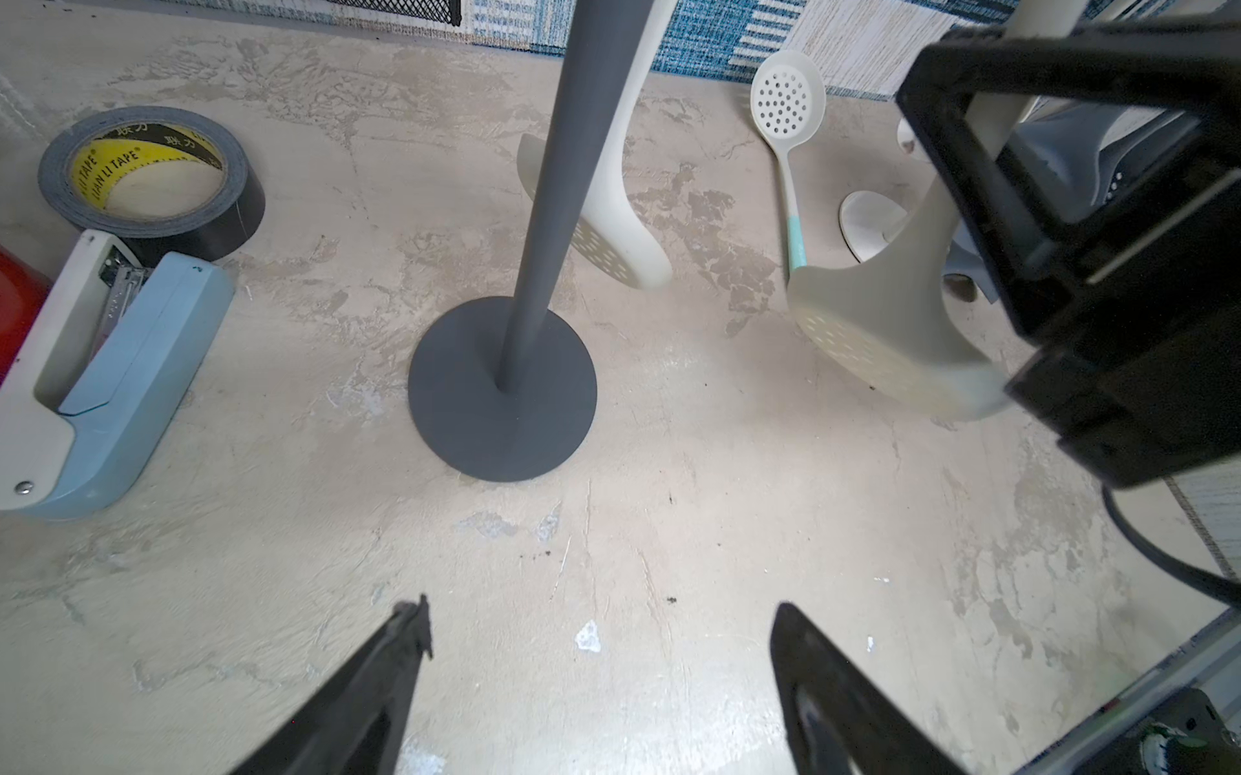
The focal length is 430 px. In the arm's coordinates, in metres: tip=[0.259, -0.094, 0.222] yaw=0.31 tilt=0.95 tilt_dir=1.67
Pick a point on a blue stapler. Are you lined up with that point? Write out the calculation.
Blue stapler: pixel (118, 340)
Going straight down, the gripper lands at: (508, 608)
Offset right in the picture ≈ -0.223 m
Offset up in the picture ≈ 0.123 m
Picture right, in the arm's axes = (cos(yaw), sin(yaw)) = (cos(0.31), sin(0.31)) = (0.952, 0.305)
Picture up, in the arm's axes = (-sin(yaw), cos(yaw)) = (-0.305, 0.952)
Move = offset right × picture right + offset up × picture up = -0.223 × (0.952, 0.305) + 0.123 × (-0.305, 0.952) = (-0.250, 0.049) m
Target = tip + move = (0.259, -0.094) + (-0.250, 0.049) = (0.009, -0.045) m
Distance to move = √((-0.250)² + 0.049²) = 0.255 m
Lined up (within 0.02 m)? 0.255 ≥ 0.02, so no
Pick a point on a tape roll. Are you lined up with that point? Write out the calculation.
Tape roll: pixel (118, 141)
Going straight down, the gripper lands at: (508, 608)
Offset right in the picture ≈ -0.281 m
Offset up in the picture ≈ 0.260 m
Picture right, in the arm's axes = (cos(yaw), sin(yaw)) = (cos(0.31), sin(0.31)) = (0.952, 0.305)
Picture up, in the arm's axes = (-sin(yaw), cos(yaw)) = (-0.305, 0.952)
Move = offset right × picture right + offset up × picture up = -0.281 × (0.952, 0.305) + 0.260 × (-0.305, 0.952) = (-0.347, 0.162) m
Target = tip + move = (0.259, -0.094) + (-0.347, 0.162) = (-0.088, 0.068) m
Distance to move = √((-0.347)² + 0.162²) = 0.383 m
Lined up (within 0.02 m)? 0.383 ≥ 0.02, so no
